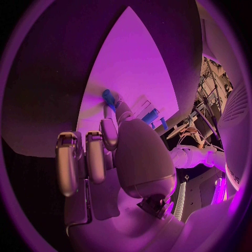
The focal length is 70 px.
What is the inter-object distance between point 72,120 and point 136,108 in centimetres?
14.6

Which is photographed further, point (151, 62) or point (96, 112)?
point (96, 112)

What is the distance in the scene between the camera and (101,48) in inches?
2.40

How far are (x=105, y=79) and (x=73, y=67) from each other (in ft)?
0.157

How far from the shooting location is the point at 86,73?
7.9 centimetres

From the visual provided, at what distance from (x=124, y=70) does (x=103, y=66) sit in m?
0.032

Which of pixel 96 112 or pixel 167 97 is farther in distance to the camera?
pixel 167 97

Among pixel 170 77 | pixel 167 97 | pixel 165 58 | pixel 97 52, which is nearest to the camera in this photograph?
pixel 97 52

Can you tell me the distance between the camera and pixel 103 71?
8.3cm

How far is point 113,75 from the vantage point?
0.306 feet

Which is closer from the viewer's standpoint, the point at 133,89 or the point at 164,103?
the point at 133,89

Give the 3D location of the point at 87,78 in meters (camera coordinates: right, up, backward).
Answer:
(-0.052, 0.054, -0.085)

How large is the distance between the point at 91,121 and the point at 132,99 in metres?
0.100

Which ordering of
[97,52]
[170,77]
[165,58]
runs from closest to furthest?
[97,52] → [165,58] → [170,77]

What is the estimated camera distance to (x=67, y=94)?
3.45 inches

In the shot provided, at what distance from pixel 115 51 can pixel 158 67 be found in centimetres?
8.2

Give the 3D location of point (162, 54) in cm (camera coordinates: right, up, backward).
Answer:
(6.4, 9.5, -8.5)

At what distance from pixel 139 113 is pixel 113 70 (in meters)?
0.108

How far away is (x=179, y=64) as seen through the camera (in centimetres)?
10.5

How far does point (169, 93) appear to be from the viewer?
17.0 cm

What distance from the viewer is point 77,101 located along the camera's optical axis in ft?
0.340

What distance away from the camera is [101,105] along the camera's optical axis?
5.06 inches

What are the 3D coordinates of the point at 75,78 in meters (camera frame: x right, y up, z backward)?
(-0.068, 0.052, -0.077)
